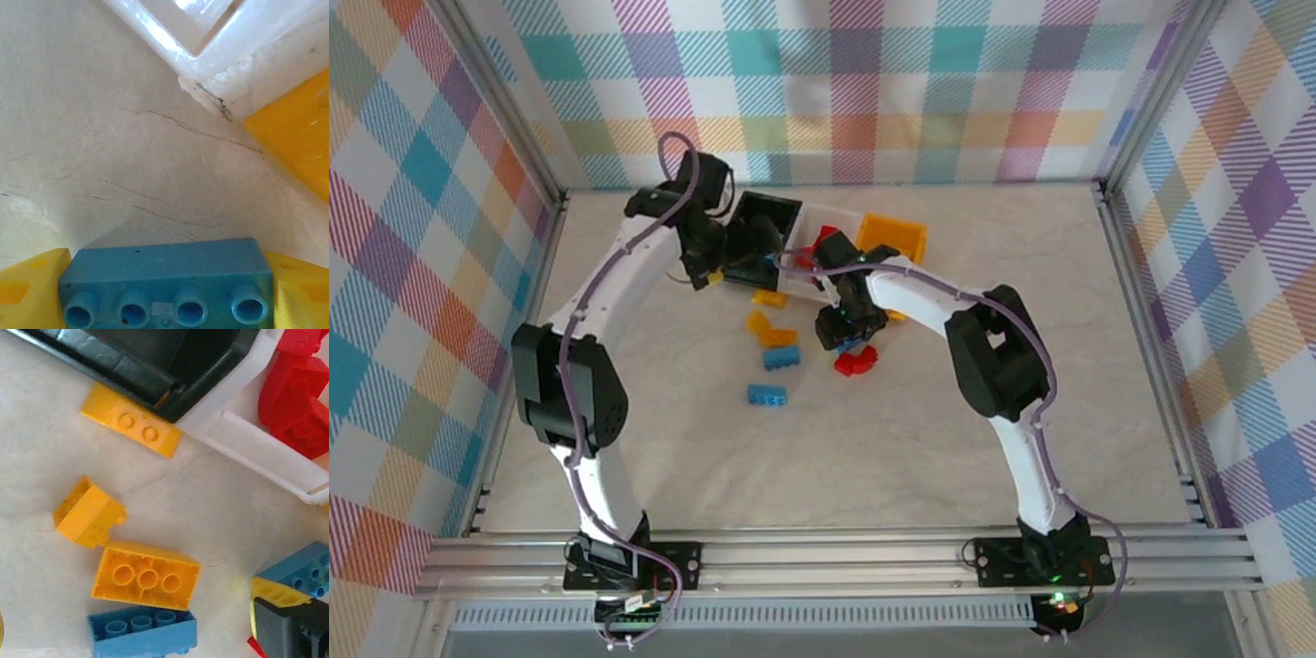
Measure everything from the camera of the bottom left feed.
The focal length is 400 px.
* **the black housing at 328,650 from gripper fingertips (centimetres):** 14
